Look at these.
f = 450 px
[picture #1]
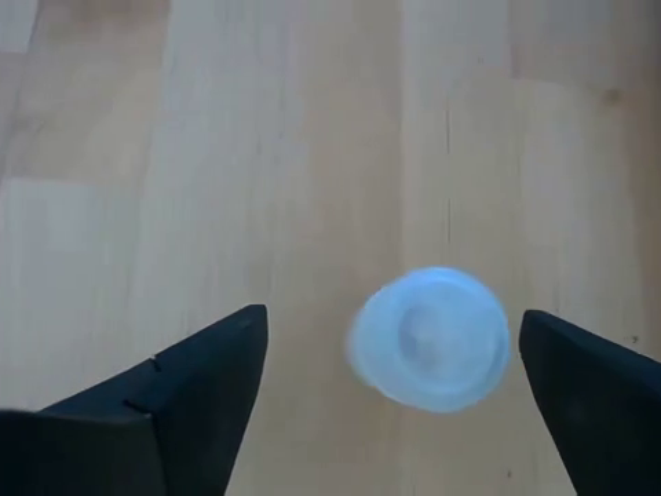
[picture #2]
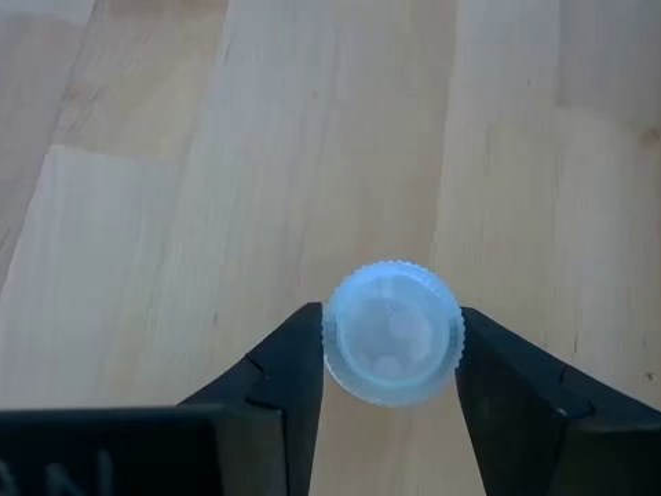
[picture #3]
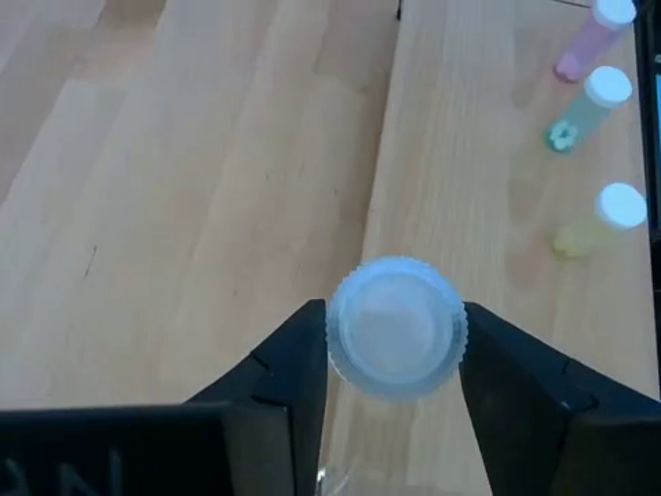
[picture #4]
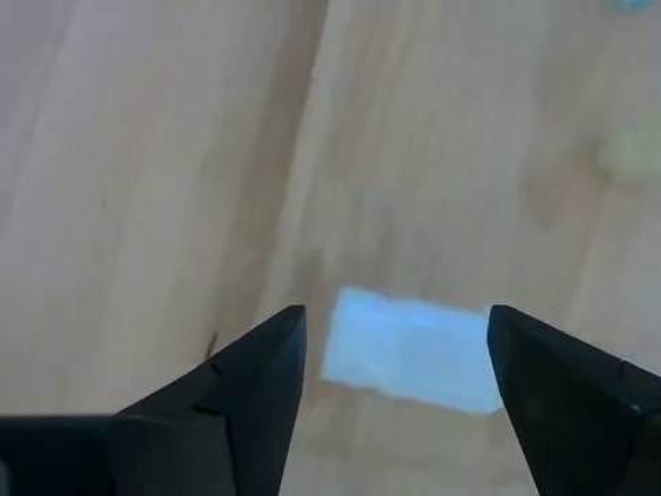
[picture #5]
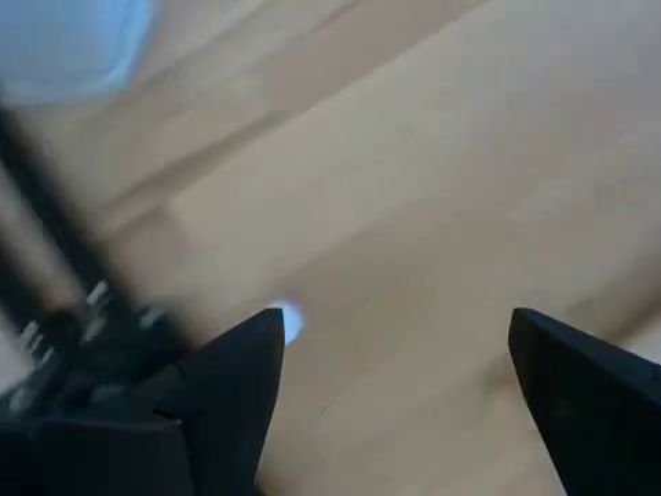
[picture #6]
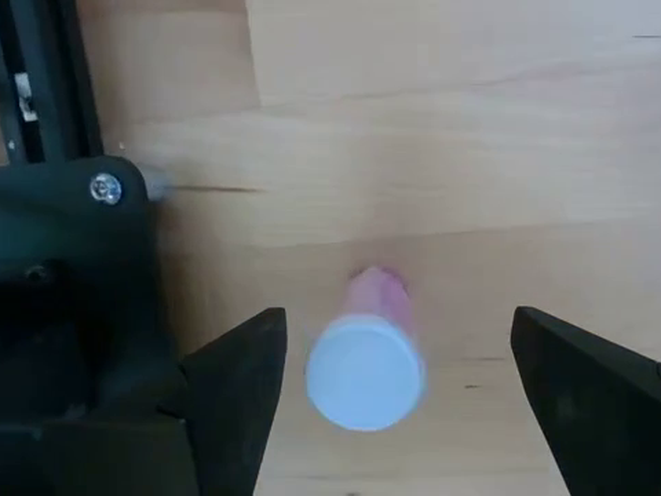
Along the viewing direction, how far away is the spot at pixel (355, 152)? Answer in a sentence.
The spot at pixel (355, 152) is at a depth of 5.9 inches.
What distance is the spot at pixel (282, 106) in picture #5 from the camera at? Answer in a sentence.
The spot at pixel (282, 106) in picture #5 lies at roughly 13.0 inches from the camera.
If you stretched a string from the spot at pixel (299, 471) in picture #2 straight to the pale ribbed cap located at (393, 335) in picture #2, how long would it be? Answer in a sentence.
The distance of the spot at pixel (299, 471) in picture #2 from the pale ribbed cap located at (393, 335) in picture #2 is about 1.4 inches.
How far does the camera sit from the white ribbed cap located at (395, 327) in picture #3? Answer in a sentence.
The distance between the lens and the white ribbed cap located at (395, 327) in picture #3 is 3.8 inches.
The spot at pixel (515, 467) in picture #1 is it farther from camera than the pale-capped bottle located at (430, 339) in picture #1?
yes
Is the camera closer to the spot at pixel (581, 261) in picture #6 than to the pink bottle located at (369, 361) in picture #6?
no
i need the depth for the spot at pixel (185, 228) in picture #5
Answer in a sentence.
Measured from the camera, the spot at pixel (185, 228) in picture #5 is 13.2 inches away.
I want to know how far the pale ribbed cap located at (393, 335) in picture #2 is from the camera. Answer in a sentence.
The camera's distance to the pale ribbed cap located at (393, 335) in picture #2 comes out to 3.8 inches.
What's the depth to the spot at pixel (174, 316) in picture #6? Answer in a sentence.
The picture puts the spot at pixel (174, 316) in picture #6 at a depth of 6.8 inches.
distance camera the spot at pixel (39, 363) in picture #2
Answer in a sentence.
The camera sees the spot at pixel (39, 363) in picture #2 at a depth of 5.7 inches.
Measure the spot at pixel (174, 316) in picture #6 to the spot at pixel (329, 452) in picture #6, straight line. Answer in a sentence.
The spot at pixel (329, 452) in picture #6 lies at a distance from the spot at pixel (174, 316) in picture #6 of about 3.2 inches.
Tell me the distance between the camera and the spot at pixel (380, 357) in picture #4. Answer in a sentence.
The range from the camera to the spot at pixel (380, 357) in picture #4 is 5.8 inches.
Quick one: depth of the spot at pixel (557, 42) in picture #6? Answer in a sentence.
The estimated depth of the spot at pixel (557, 42) in picture #6 from the camera is 5.3 inches.
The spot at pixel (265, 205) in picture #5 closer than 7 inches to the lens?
no
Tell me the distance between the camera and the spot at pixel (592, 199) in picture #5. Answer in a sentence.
The picture puts the spot at pixel (592, 199) in picture #5 at a depth of 13.2 inches.
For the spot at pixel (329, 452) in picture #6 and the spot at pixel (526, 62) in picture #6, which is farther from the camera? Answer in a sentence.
Of the spot at pixel (329, 452) in picture #6 and the spot at pixel (526, 62) in picture #6, the more distant from the viewpoint is the spot at pixel (329, 452) in picture #6.
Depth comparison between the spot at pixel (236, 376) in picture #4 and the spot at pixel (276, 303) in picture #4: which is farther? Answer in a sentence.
Seen from the camera, of the spot at pixel (236, 376) in picture #4 and the spot at pixel (276, 303) in picture #4 the further one is the spot at pixel (276, 303) in picture #4.
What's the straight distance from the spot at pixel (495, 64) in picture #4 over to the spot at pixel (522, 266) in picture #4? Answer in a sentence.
Going straight from the spot at pixel (495, 64) in picture #4 to the spot at pixel (522, 266) in picture #4 covers 3.4 inches.
